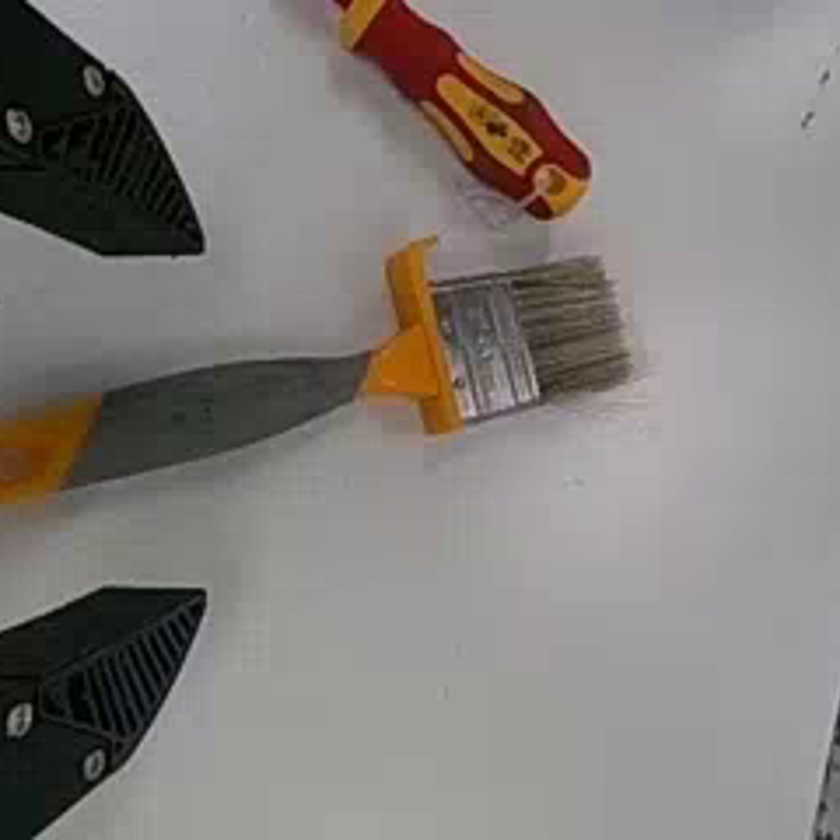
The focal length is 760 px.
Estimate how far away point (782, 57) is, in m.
0.407
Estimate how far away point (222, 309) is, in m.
0.227
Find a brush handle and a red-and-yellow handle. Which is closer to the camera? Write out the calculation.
Brush handle: pixel (180, 418), depth ~ 20.2 cm
Red-and-yellow handle: pixel (491, 117), depth ~ 26.3 cm
Depths: 20.2 < 26.3
Answer: brush handle
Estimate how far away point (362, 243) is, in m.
0.256
